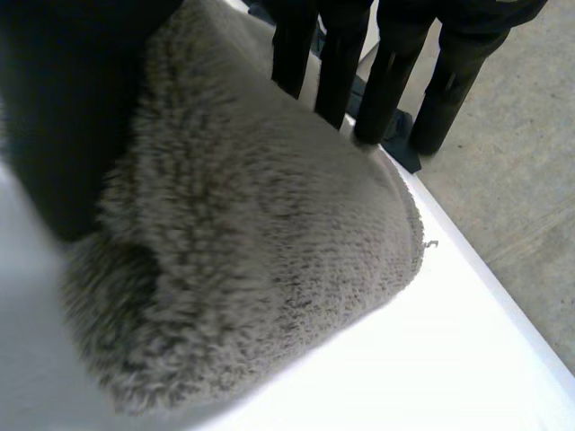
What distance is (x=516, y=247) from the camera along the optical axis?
599mm

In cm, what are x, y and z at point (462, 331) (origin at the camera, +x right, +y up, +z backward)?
(14.2, -9.5, -28.0)

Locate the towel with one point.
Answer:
[260, 260]

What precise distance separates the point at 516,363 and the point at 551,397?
51 millimetres

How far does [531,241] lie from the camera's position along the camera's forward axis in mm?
586

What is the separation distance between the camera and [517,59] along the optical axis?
2.161 ft

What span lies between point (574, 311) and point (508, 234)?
0.478 feet

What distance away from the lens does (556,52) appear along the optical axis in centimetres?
61.8

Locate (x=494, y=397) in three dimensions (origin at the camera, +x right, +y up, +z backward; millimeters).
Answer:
(142, -125, -237)

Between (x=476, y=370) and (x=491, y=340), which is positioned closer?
(x=476, y=370)

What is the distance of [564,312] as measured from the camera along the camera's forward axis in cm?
54.0

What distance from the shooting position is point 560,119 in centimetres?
59.3

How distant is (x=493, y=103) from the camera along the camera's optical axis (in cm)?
67.2

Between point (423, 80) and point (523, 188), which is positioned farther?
point (423, 80)

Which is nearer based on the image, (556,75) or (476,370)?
(476,370)

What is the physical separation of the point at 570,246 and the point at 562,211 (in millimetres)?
57

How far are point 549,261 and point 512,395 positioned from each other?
0.400 m

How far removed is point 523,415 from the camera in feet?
0.823
